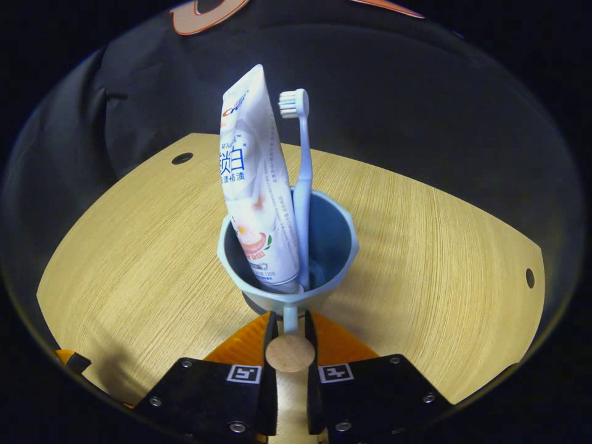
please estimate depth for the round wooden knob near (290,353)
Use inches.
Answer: 3.0 inches.
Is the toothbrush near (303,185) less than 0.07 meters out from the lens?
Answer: No.
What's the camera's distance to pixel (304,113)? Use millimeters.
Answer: 112 millimeters.
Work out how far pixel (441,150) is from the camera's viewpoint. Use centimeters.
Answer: 29.2 centimeters.
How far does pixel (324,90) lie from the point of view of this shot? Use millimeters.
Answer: 308 millimeters.
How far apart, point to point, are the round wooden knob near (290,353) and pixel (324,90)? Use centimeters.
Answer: 42.7 centimeters.
